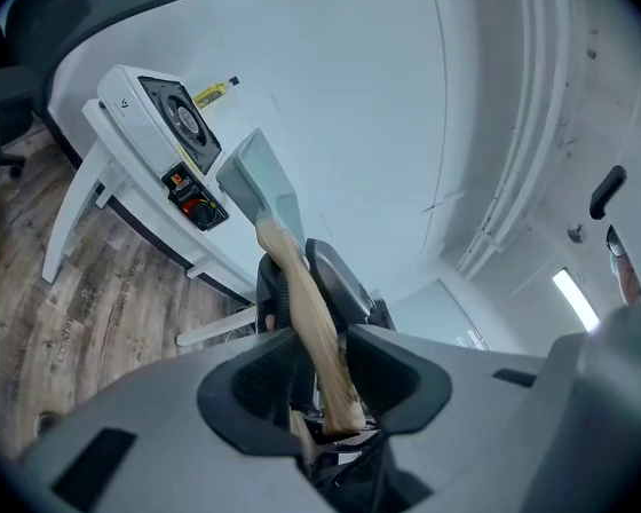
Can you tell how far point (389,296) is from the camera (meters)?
2.668 meters
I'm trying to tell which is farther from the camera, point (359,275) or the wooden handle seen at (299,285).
point (359,275)
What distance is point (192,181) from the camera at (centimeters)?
23.9 centimeters
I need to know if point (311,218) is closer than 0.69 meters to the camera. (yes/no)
no
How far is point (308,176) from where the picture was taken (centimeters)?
93.8 centimeters
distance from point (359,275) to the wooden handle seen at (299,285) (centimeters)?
197.6 centimeters
